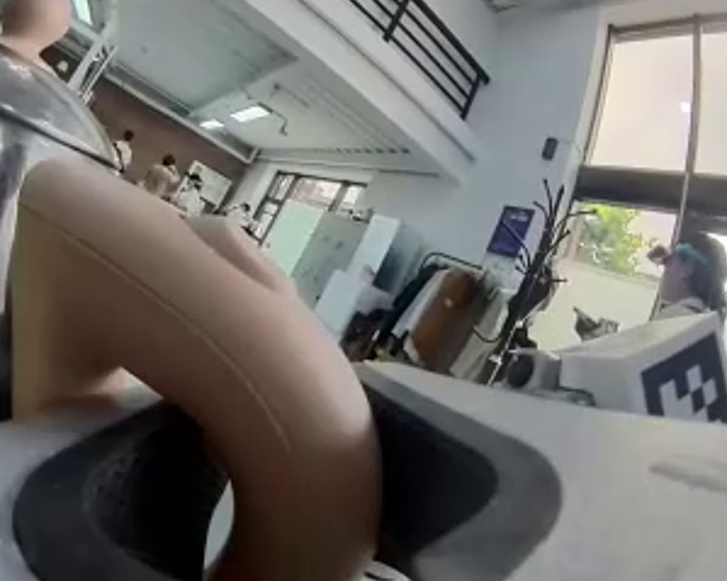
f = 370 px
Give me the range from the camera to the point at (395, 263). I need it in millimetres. 3755
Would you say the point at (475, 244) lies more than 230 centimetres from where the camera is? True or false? True.
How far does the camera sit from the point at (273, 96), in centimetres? 408.1
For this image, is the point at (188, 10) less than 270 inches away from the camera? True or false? True.
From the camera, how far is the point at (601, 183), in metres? 3.079
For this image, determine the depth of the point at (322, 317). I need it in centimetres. 376.2
